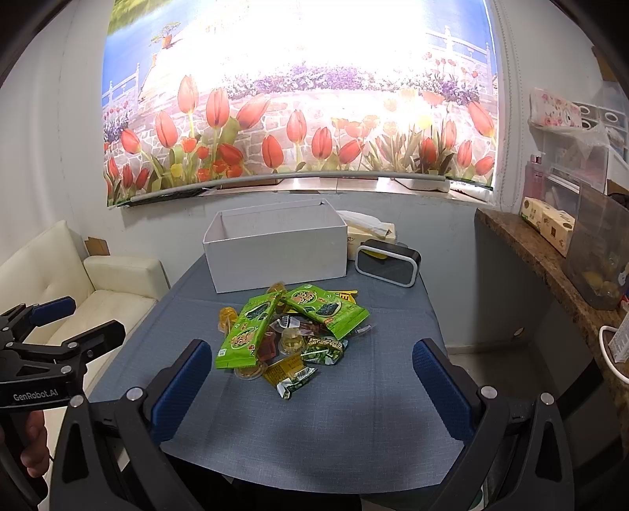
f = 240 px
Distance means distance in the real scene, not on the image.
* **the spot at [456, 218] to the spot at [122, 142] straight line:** 120 centimeters
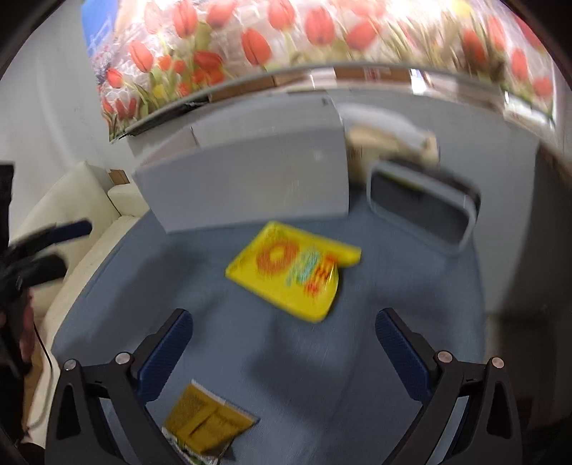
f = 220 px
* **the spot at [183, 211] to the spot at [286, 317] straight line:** 21 centimeters
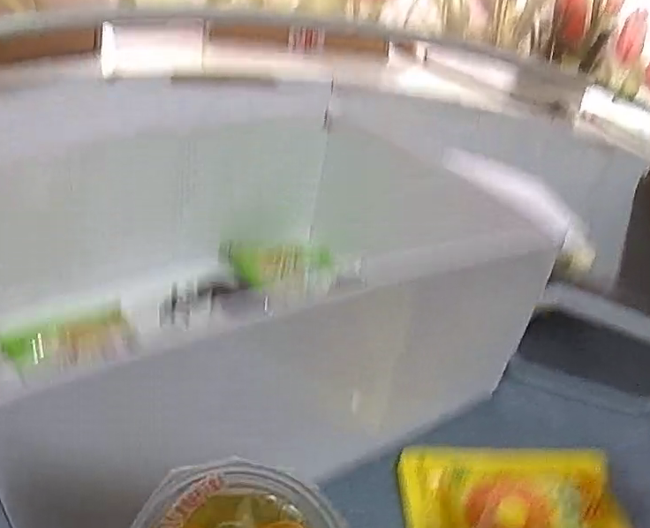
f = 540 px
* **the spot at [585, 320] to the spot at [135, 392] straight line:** 30 centimeters
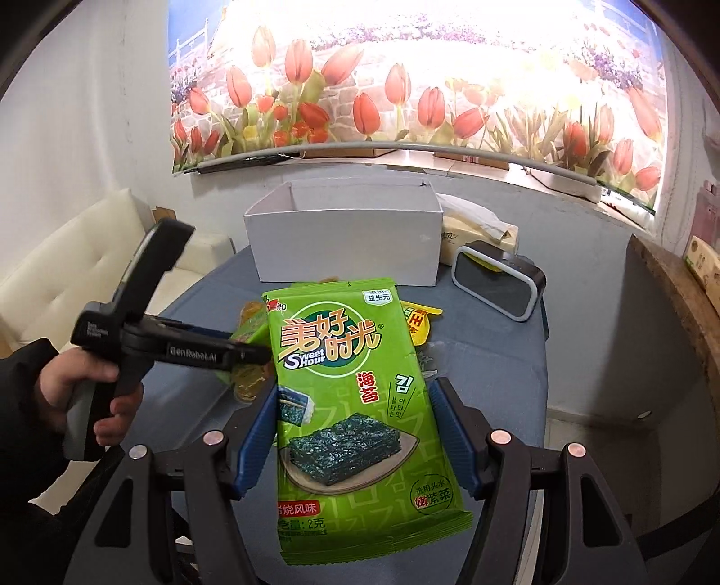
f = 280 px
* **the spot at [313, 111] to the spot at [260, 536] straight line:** 75 centimeters
